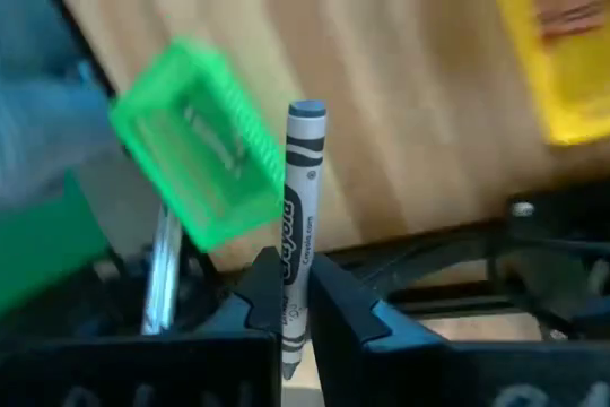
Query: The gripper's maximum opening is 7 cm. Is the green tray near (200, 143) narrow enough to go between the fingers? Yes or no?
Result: no
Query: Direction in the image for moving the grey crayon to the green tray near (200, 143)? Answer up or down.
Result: up
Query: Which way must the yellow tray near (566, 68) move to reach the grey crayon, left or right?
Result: left
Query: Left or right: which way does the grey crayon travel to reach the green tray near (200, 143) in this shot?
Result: left
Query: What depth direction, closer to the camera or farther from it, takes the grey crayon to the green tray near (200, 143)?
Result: farther
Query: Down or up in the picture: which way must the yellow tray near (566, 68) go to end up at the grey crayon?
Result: down
